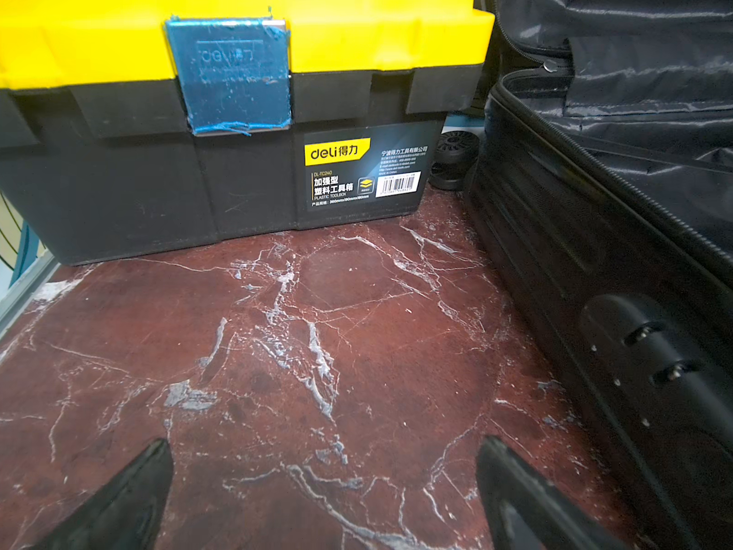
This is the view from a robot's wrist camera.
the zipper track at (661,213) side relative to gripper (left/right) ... right
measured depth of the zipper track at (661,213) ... 13.1 cm
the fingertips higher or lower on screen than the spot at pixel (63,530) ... higher
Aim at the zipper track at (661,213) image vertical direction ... up
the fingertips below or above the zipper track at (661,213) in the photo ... below
